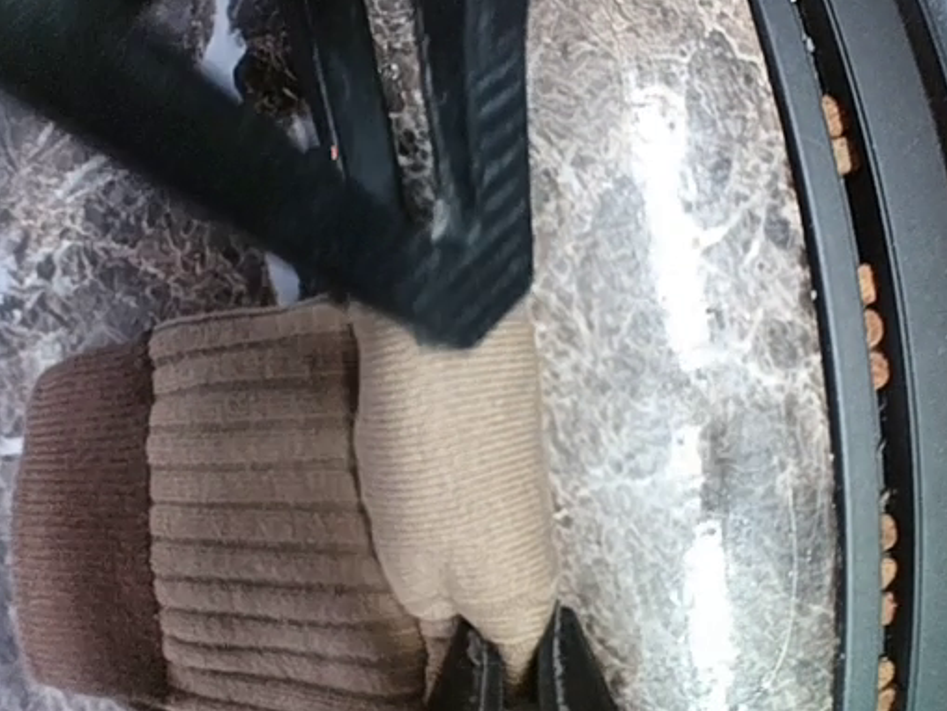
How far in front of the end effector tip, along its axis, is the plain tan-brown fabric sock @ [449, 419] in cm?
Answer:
0.6 cm
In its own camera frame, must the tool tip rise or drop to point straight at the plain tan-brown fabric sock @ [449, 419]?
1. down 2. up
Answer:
2
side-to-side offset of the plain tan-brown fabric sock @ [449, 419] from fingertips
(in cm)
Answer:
left 1.0 cm
